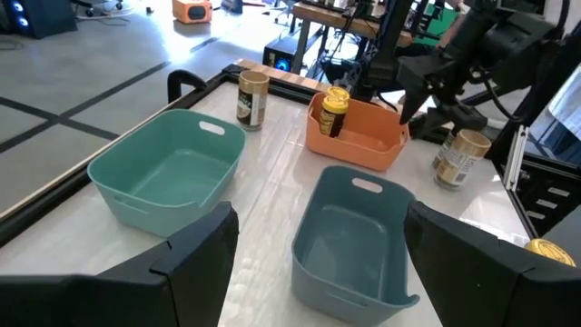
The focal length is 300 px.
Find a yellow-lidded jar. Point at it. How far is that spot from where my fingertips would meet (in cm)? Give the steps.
Where the fingertips would meet: at (320, 217), depth ≈ 11.0 cm
Yellow-lidded jar: at (336, 105), depth ≈ 55.0 cm
Forward = object depth − fingertip depth = 55.0 − 11.0 = 44.0 cm
Right of the fingertips ≈ 7.1 cm
Down from the fingertips ≈ -13.2 cm
Total distance = √(forward² + right² + down²) = √(44.0² + 7.1² + (-13.2)²) = 46.5 cm
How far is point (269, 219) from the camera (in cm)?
45.0
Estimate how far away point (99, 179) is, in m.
0.367
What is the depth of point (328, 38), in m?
3.341
